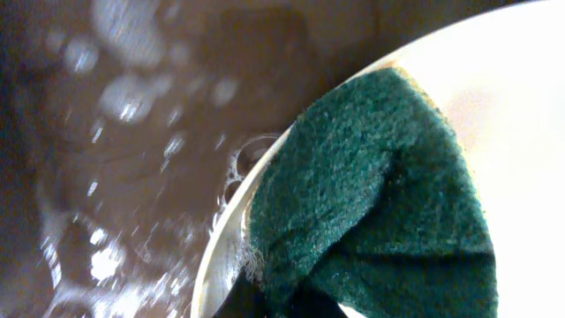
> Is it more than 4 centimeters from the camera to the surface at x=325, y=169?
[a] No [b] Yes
b
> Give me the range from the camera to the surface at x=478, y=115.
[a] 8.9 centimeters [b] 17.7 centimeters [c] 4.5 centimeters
a
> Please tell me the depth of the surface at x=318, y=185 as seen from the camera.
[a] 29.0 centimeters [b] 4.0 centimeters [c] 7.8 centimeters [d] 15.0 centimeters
c
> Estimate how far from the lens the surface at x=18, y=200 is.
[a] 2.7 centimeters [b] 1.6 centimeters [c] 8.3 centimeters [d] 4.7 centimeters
c
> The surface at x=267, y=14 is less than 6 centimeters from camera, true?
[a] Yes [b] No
b
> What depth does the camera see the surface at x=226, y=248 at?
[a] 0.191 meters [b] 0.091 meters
b
